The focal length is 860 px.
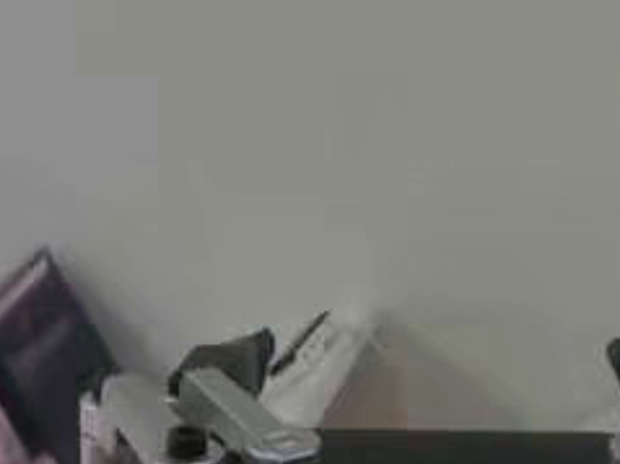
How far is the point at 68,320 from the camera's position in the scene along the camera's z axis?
2.937 feet

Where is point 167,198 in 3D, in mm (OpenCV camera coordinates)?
(-134, -34, 843)

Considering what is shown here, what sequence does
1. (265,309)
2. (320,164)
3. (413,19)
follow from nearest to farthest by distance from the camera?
1. (413,19)
2. (320,164)
3. (265,309)

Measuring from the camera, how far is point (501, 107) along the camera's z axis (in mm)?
707

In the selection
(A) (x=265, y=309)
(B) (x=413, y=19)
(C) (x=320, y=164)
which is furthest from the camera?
(A) (x=265, y=309)

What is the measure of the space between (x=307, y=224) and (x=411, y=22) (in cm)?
21.1

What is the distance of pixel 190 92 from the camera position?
2.629ft

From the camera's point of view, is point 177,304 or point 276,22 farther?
point 177,304

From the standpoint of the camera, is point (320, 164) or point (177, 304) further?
point (177, 304)

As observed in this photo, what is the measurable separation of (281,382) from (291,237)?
0.143 metres

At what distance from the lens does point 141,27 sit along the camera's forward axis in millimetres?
800

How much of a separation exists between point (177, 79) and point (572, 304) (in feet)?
1.353

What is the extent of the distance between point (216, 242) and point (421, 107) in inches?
9.55

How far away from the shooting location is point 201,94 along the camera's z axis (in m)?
0.799

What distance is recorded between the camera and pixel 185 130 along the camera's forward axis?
0.815 meters

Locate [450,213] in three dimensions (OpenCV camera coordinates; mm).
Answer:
(125, -17, 751)

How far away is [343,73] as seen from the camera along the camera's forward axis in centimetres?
74.6

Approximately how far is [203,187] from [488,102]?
28.5 centimetres

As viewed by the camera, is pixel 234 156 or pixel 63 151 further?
pixel 63 151

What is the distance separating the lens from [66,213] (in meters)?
0.886

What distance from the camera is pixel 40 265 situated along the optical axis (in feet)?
2.942

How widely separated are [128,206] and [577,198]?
429mm

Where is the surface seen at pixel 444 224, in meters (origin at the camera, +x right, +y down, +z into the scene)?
(0.121, -0.007, 0.755)
